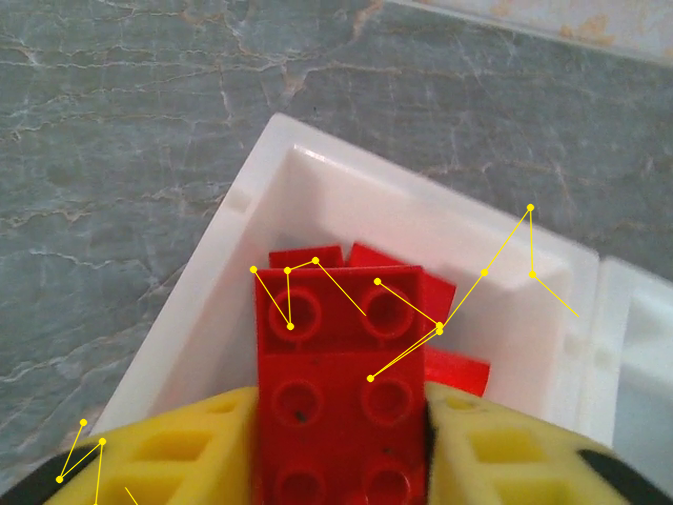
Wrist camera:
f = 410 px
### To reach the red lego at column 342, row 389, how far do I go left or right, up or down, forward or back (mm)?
1 millimetre right, 14 millimetres up, 10 millimetres back

